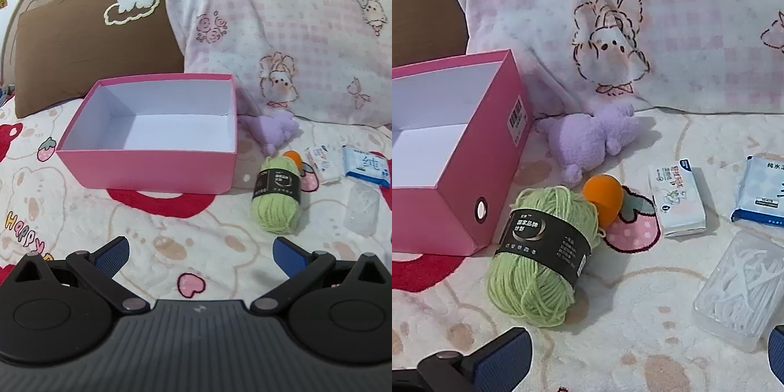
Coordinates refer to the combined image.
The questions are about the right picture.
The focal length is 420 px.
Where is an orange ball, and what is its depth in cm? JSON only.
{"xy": [603, 198], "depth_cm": 39.0}
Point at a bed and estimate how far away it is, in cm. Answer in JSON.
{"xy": [652, 354], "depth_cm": 32.3}
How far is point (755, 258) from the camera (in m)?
0.345
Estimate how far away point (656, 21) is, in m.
0.433
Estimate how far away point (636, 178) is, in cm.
43.5
